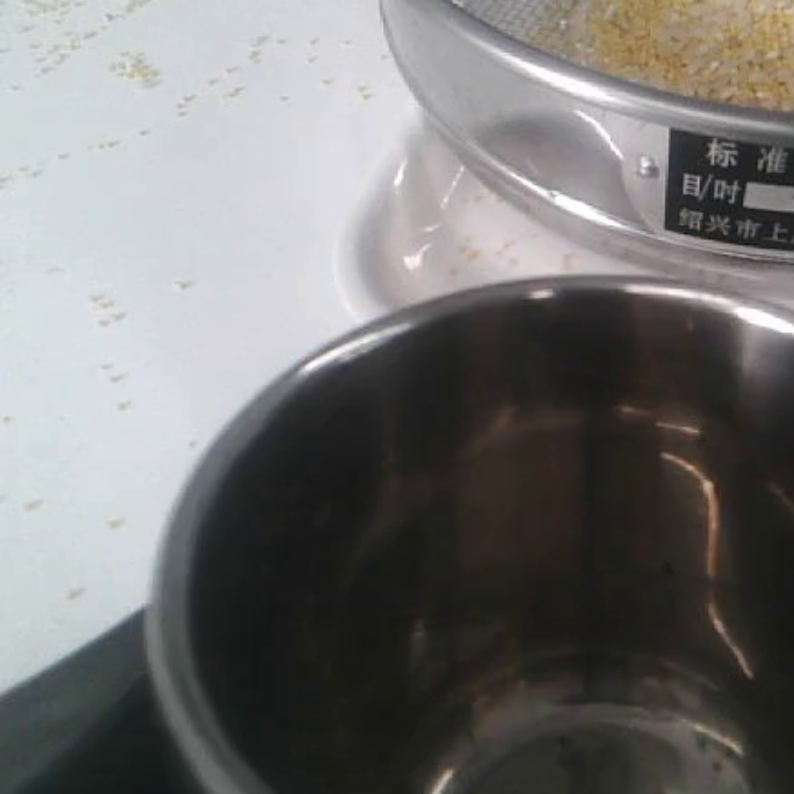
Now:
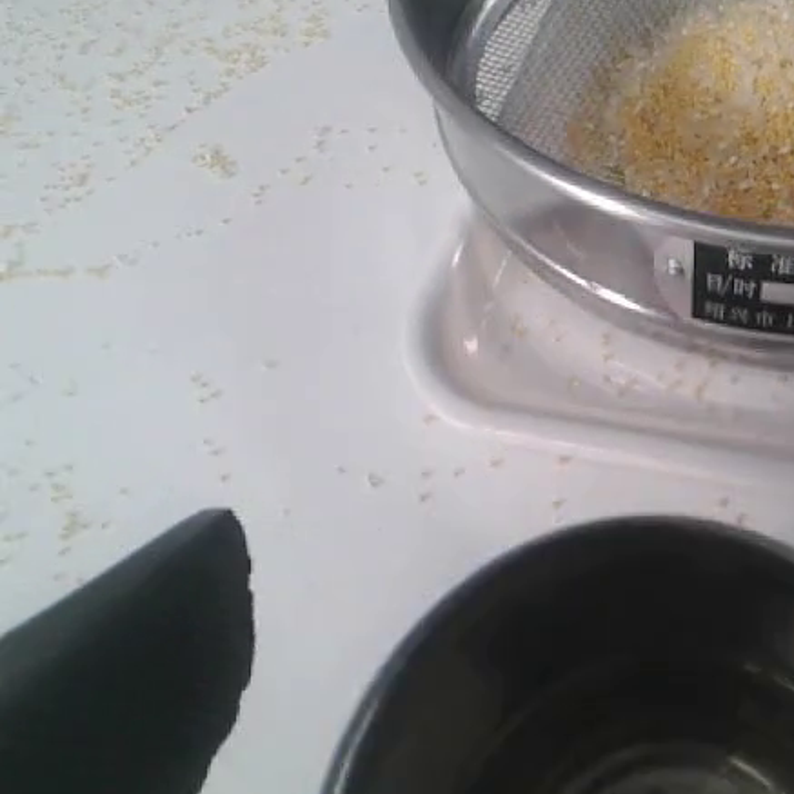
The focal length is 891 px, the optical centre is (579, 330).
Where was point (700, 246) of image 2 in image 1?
[677, 134]
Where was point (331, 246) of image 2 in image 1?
[262, 161]
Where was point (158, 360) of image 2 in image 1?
[58, 279]
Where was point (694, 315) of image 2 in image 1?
[668, 226]
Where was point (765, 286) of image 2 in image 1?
[750, 188]
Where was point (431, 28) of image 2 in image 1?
out of view
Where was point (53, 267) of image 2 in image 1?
out of view
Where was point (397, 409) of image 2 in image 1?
[328, 337]
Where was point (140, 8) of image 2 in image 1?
out of view
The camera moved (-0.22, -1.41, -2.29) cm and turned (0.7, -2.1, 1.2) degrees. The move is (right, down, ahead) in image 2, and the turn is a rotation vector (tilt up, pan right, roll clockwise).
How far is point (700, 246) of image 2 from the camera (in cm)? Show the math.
Same point in image 1: (677, 134)
Lens distortion: small
With the camera's turn undone = (677, 134) rotated by (-0.7, 2.1, -1.2) degrees = (706, 142)
Shift in y = 142 - 246 = -104 px
Pixels from centre = 142 - 330 = -188 px
Depth = (focal length * move down - pixels from centre * move ahead) / shift = (891 * (-1.41) - (-188) * (-2.29)) / (-104) = (-1256.31 - 430.52) / (-104) = -1686.83 / (-104) = 16.2 cm
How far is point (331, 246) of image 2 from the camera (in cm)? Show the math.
Same point in image 1: (262, 161)
Lens distortion: small
With the camera's turn undone = (262, 161) rotated by (-0.7, 2.1, -1.2) degrees = (296, 180)
Shift in y = 180 - 246 = -66 px
Pixels from centre = 180 - 330 = -150 px
Depth = (focal length * move down - pixels from centre * move ahead) / shift = (891 * (-1.41) - (-150) * (-2.29)) / (-66) = (-1256.31 - 343.5) / (-66) = -1599.81 / (-66) = 24.2 cm
